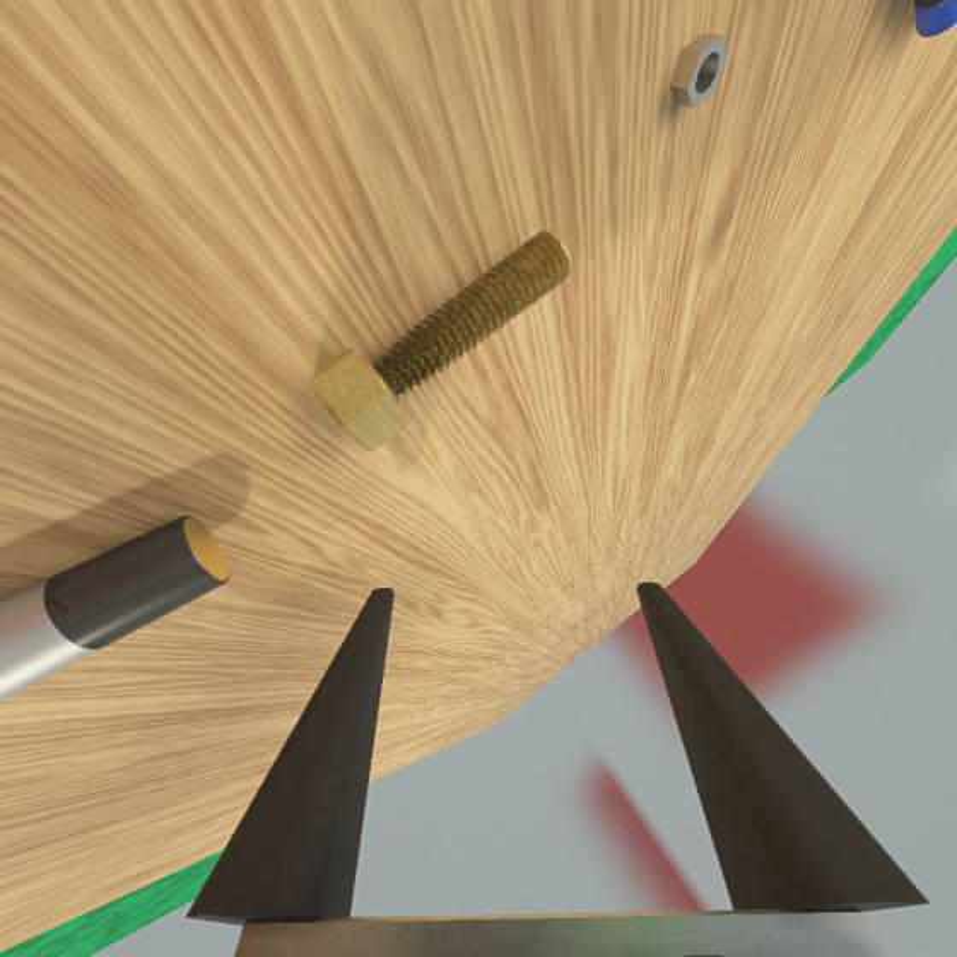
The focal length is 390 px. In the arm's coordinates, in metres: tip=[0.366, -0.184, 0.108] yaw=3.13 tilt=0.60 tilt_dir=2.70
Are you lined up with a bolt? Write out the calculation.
Bolt: at (436, 342)
Where the gripper would land if it went straight down: (437, 482)
Offset right in the image ~ 0.000 m
Offset up in the image ~ 0.065 m
Image right, in the arm's axes = (cos(yaw), sin(yaw)) = (cos(3.13), sin(3.13)) = (-1.000, 0.012)
Image up, in the arm's axes = (-sin(yaw), cos(yaw)) = (-0.012, -1.000)
Move = offset right * image right + offset up * image up = 0.000 * (-1.000, 0.012) + 0.065 * (-0.012, -1.000) = (-0.001, -0.065) m
New position = tip + move = (0.366, -0.184) + (-0.001, -0.065) = (0.365, -0.249) m
Distance to move = sqrt((-0.001)**2 + (-0.065)**2) = 0.065 m
Lined up (within 0.02 m)? 0.065 >= 0.02, so no
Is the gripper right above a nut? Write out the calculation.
Nut: at (691, 65)
Where the gripper would land if it went straight down: (437, 482)
Offset right in the image ~ 0.070 m
Offset up in the image ~ 0.099 m
Image right, in the arm's axes = (cos(yaw), sin(yaw)) = (cos(3.13), sin(3.13)) = (-1.000, 0.012)
Image up, in the arm's axes = (-sin(yaw), cos(yaw)) = (-0.012, -1.000)
Move = offset right * image right + offset up * image up = 0.070 * (-1.000, 0.012) + 0.099 * (-0.012, -1.000) = (-0.071, -0.098) m
New position = tip + move = (0.366, -0.184) + (-0.071, -0.098) = (0.295, -0.282) m
Distance to move = sqrt((-0.071)**2 + (-0.098)**2) = 0.121 m
Lined up (within 0.02 m)? 0.121 >= 0.02, so no
